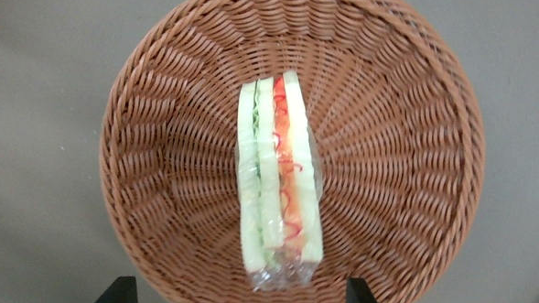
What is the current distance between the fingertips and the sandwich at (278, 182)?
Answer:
7.6 cm.
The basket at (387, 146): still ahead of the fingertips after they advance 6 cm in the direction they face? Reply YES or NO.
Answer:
YES.
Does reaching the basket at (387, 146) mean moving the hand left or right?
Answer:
Right.
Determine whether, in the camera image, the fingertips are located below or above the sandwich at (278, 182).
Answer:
Below.
